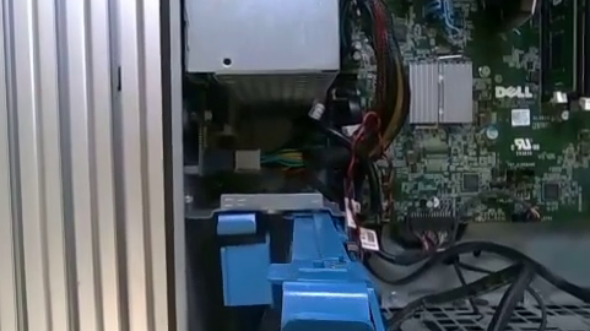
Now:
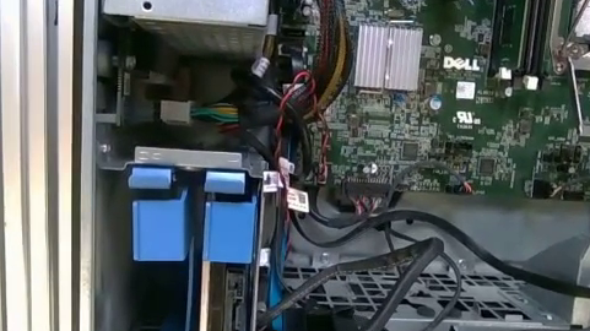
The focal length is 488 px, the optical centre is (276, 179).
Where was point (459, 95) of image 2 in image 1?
[514, 122]
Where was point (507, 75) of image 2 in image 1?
[562, 99]
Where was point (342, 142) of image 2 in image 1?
[402, 179]
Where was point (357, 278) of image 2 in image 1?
[431, 315]
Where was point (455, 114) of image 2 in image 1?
[513, 142]
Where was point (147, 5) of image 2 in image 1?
[227, 61]
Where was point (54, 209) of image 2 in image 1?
[125, 264]
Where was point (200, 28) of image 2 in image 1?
[274, 79]
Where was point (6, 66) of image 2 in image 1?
[76, 132]
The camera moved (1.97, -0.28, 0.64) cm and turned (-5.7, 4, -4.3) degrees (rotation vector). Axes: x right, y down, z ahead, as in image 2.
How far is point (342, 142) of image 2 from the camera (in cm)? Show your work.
In image 1: (402, 179)
Lens distortion: small
With the camera's turn undone = (402, 179) rotated by (5.7, -4, 4.3) degrees = (368, 139)
Parallax in x = 368 - 342 = 26 px
Pixels from centre = 368 - 276 = 92 px
Depth = (focal length * move right - pixels from centre * move ahead) / parallax = (488 * 1.97 - 92 * 0.64) / 26 = (961.36 - 58.88) / 26 = 902.48 / 26 = 34.7 cm
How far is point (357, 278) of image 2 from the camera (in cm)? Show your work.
In image 1: (431, 315)
Lens distortion: small
With the camera's turn undone = (431, 315) rotated by (5.7, -4, 4.3) degrees = (383, 271)
Parallax in x = 383 - 357 = 26 px
Pixels from centre = 383 - 276 = 107 px
Depth = (focal length * move right - pixels from centre * move ahead) / parallax = (488 * 1.97 - 107 * 0.64) / 26 = (961.36 - 68.48) / 26 = 892.88 / 26 = 34.3 cm
